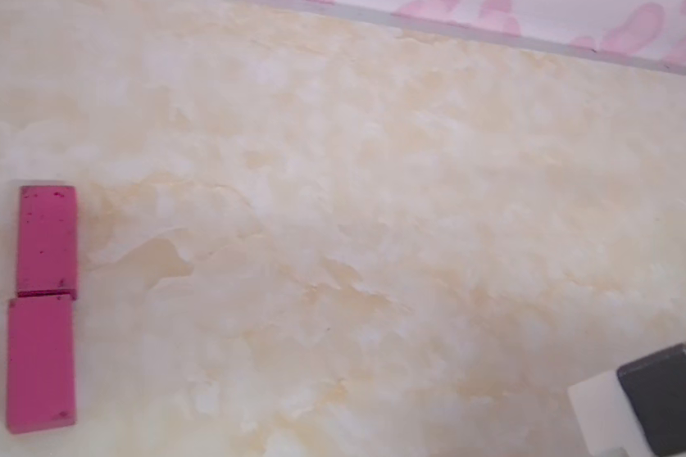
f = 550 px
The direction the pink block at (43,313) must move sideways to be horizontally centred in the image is right.
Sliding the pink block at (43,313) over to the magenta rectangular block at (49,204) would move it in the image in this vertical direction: up.
